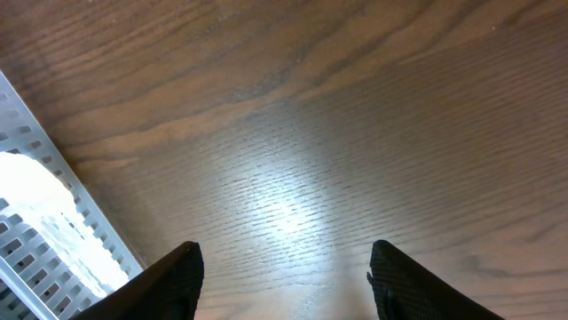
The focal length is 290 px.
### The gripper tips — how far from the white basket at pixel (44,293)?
202 millimeters

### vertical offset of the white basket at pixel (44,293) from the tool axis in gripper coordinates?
down 96 millimeters

